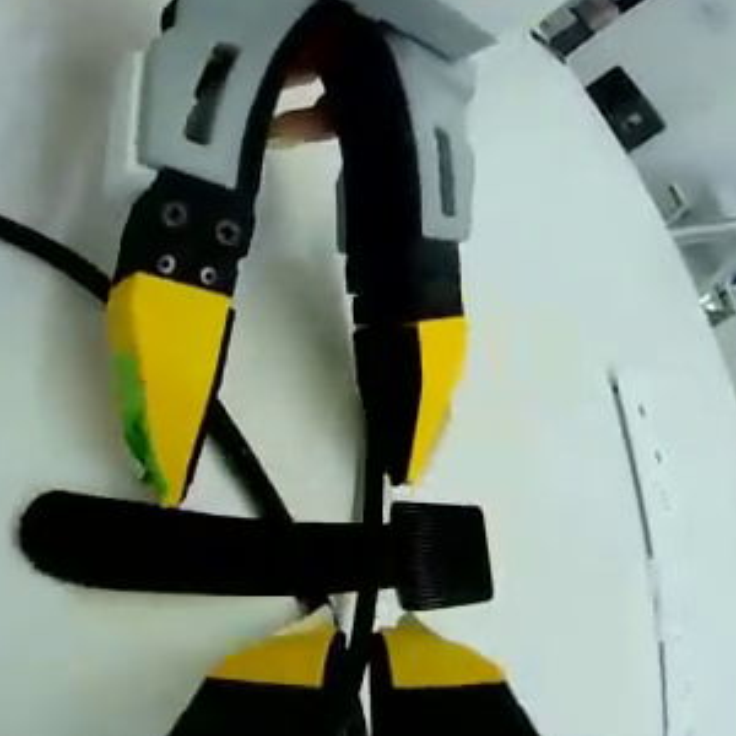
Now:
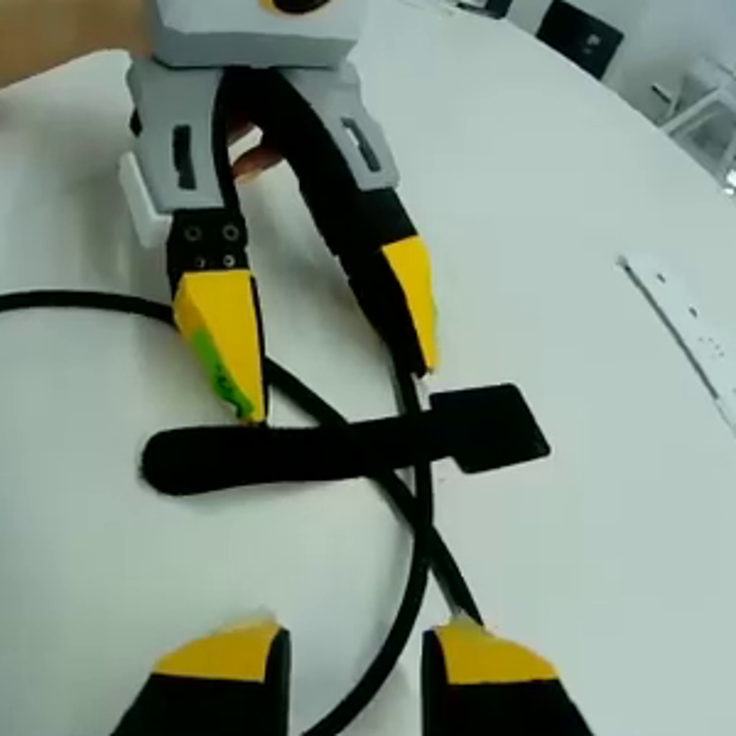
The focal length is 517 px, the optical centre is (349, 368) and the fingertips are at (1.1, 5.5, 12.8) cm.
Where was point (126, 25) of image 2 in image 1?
out of view
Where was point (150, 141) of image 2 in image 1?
[176, 48]
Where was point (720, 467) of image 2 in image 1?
[630, 631]
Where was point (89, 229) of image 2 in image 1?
[50, 135]
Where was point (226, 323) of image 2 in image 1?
[168, 364]
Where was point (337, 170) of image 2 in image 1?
[404, 194]
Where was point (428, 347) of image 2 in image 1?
[419, 453]
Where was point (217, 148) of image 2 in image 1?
[261, 100]
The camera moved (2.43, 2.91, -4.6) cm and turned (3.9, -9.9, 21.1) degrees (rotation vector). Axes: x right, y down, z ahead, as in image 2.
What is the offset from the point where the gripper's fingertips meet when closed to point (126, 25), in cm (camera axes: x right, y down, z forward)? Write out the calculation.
In image 1: out of view, so can't triangulate
Estimated depth ≈ 19.3 cm
Right of the camera ≈ -10.9 cm
Down from the camera ≈ -16.7 cm
Offset = (right, down, depth) − fingertips = (-10.9, -16.7, 19.3) − (1.1, 5.5, 12.8) = (-12.0, -22.2, 6.5) cm
Is that point where the fingertips would close? no
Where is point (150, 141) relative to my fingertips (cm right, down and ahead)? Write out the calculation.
In image 1: (176, 48)
Lens distortion: too large to triangulate
Estimated depth ≈ 14.6 cm
Right of the camera ≈ -6.4 cm
Down from the camera ≈ -7.3 cm
Offset = (right, down, depth) − fingertips = (-6.4, -7.3, 14.6) − (1.1, 5.5, 12.8) = (-7.5, -12.8, 1.8) cm
Is that point where the fingertips would close? no
